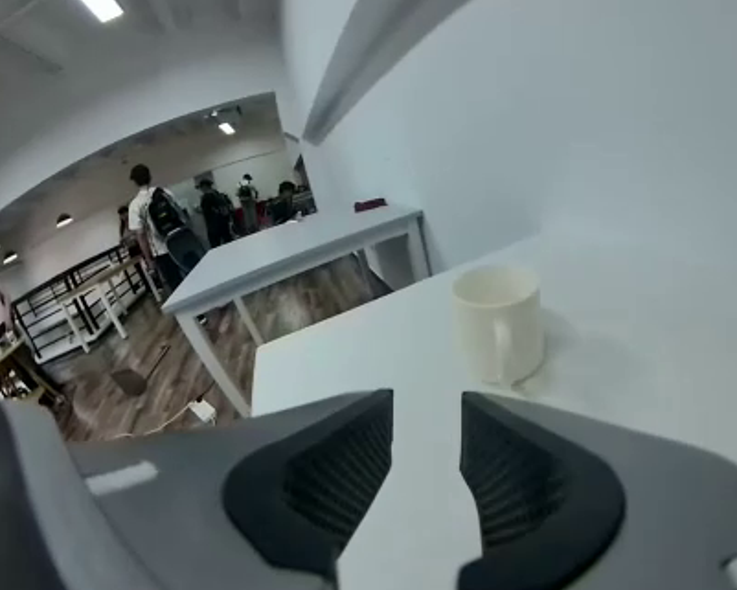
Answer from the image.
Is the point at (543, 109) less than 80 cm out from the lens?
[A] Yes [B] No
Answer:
[A]
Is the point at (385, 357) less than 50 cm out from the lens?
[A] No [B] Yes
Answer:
[B]
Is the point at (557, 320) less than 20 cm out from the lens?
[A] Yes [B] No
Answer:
[B]
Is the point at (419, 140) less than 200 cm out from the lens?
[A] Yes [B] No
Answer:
[A]
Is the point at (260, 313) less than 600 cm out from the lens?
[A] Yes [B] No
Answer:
[A]
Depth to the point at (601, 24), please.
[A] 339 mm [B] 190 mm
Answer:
[B]
